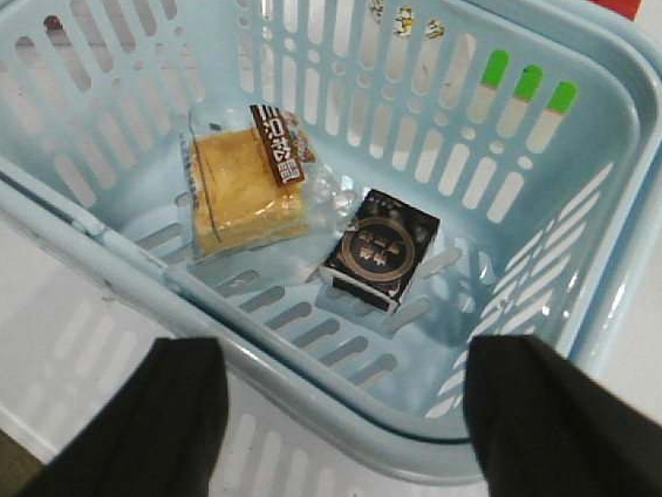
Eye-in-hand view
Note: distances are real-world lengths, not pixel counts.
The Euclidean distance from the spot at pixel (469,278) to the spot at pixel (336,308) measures 95 mm.
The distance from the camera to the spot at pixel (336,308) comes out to 388 mm.
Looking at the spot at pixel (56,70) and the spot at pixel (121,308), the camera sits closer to the spot at pixel (56,70).
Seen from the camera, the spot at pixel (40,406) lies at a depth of 362 mm.
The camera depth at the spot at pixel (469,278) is 402 mm.
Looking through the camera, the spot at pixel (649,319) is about 402 mm away.
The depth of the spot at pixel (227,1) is 377 mm.
